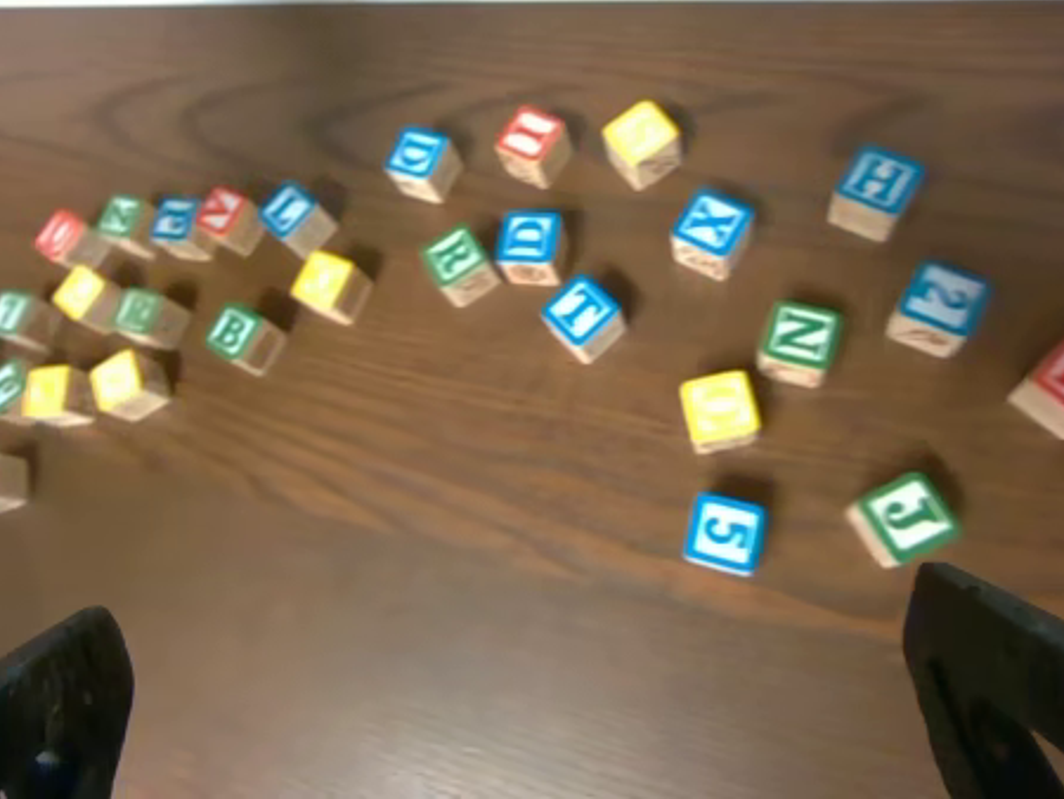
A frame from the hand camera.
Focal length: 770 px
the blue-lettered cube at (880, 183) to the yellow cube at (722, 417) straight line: 5.5 inches
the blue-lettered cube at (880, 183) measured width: 1.2 inches
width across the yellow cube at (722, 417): 1.3 inches
